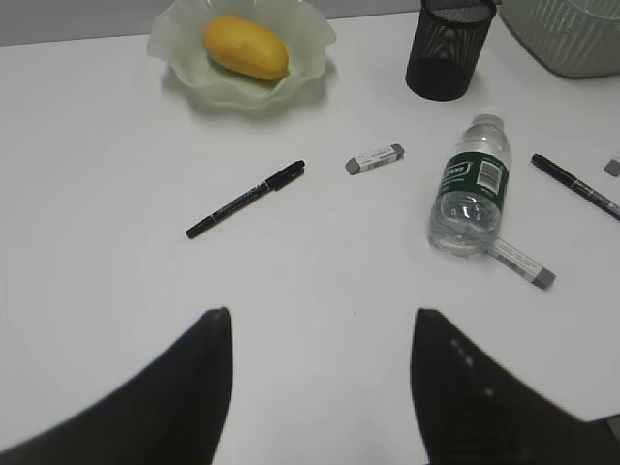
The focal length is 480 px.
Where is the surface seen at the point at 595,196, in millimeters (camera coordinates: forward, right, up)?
(483, 286, 19)

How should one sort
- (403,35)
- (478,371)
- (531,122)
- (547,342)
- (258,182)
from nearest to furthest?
(478,371)
(547,342)
(258,182)
(531,122)
(403,35)

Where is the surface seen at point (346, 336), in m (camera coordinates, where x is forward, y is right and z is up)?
(0.386, 0.029, -0.099)

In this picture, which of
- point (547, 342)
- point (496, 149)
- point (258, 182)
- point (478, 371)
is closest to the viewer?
point (478, 371)

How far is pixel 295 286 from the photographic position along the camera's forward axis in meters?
0.41

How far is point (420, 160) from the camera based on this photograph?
517mm

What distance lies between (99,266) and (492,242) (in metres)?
0.35

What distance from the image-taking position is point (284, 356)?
0.37m

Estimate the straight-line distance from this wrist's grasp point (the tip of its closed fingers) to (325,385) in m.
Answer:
0.26

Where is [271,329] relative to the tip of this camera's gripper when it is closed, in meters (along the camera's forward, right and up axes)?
(0.267, -0.034, -0.062)

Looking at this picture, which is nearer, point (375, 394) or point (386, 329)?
point (375, 394)

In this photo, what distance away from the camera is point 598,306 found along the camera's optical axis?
0.41m

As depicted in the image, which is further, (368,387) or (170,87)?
(170,87)

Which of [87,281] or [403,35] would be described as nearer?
[87,281]

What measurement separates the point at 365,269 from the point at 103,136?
1.053 ft

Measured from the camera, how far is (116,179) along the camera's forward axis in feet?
1.58

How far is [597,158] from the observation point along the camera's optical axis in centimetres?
52.9

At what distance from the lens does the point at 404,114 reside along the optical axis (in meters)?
0.56

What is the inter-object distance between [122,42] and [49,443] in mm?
661

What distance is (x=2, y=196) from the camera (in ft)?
1.52

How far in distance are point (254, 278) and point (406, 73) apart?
347 millimetres

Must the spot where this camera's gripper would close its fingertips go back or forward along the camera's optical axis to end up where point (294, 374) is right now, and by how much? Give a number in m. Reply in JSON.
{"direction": "forward", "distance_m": 0.245}

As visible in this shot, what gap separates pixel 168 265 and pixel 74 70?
326 mm

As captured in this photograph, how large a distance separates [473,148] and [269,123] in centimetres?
22.6

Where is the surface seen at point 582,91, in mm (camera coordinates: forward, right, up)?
(605, 342, 155)

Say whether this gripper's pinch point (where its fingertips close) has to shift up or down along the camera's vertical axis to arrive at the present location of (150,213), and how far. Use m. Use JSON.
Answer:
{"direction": "up", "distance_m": 0.033}

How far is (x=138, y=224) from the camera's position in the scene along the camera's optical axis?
44.9 centimetres
